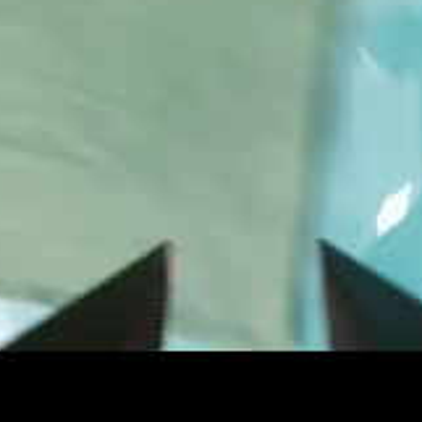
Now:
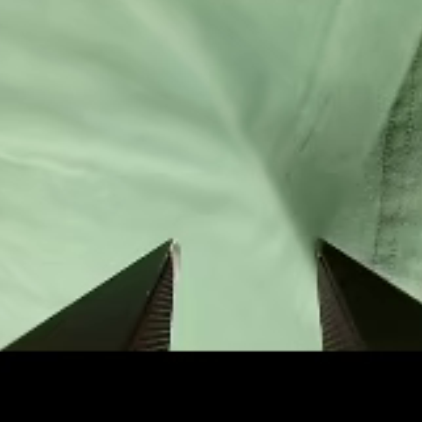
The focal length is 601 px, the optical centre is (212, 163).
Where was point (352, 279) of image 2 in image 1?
on the gripper
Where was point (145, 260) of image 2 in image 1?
on the gripper
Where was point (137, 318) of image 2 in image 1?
on the gripper
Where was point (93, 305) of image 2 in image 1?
on the gripper
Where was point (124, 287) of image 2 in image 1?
on the gripper
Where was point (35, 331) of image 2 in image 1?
on the gripper
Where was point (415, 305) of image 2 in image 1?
on the gripper
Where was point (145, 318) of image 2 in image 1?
on the gripper
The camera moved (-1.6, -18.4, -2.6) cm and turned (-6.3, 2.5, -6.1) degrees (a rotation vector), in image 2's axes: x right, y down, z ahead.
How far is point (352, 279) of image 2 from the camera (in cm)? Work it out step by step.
In image 1: it moves with the camera, so can't triangulate
Estimated depth: about 13.6 cm
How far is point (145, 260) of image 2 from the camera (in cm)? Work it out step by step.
In image 1: it moves with the camera, so can't triangulate
Estimated depth: about 15.2 cm
